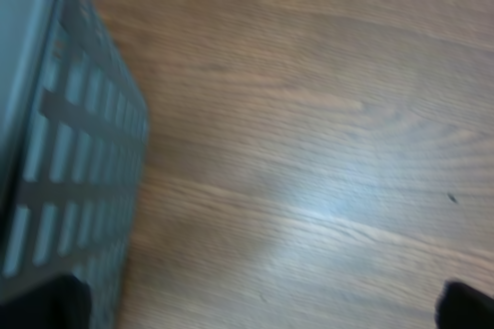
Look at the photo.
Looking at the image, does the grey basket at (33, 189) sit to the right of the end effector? no
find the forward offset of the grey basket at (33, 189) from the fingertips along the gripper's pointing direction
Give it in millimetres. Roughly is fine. Approximately 46 mm.
